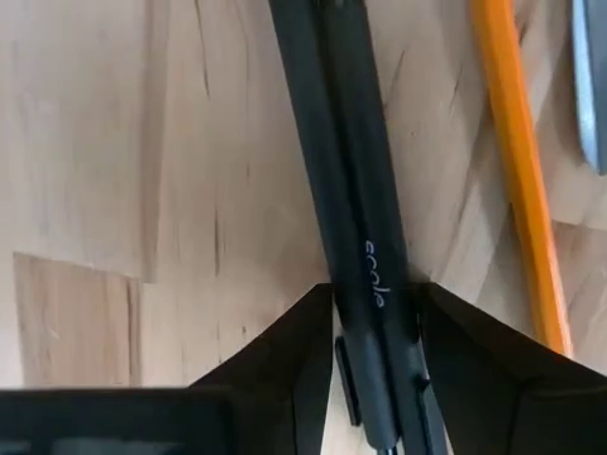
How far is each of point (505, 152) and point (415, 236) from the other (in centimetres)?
2.8

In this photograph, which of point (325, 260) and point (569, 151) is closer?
point (569, 151)

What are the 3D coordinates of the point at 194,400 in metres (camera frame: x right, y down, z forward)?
(-0.009, 0.015, 0.035)

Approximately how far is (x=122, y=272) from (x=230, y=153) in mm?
48

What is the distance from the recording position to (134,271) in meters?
0.12

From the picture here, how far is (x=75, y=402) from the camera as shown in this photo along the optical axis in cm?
3.6

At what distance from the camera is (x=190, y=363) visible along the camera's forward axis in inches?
4.92

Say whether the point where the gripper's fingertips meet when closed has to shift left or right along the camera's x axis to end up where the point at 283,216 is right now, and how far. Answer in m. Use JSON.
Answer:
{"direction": "left", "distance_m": 0.026}

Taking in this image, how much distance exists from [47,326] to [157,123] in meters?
0.07

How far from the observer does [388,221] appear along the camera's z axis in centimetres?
9.2

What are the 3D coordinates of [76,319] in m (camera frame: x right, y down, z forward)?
(-0.067, 0.027, 0.128)

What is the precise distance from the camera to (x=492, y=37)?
8.2cm

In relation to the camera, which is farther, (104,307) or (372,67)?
(104,307)

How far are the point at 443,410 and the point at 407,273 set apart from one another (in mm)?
32

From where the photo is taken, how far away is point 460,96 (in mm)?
88

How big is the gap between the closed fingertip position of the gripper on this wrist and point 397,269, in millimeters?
15

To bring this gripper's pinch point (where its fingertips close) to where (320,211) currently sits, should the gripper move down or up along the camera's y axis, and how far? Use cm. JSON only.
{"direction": "up", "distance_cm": 2.3}

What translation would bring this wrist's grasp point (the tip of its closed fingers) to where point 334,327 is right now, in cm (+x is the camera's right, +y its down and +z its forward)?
(-1.3, 0.7, 0.0)

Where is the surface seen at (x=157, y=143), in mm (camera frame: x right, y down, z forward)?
(-36, -21, 106)

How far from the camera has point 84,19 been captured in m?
0.10

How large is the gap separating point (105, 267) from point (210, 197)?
1.54 inches

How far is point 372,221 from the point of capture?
91 mm

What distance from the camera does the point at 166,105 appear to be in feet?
0.34
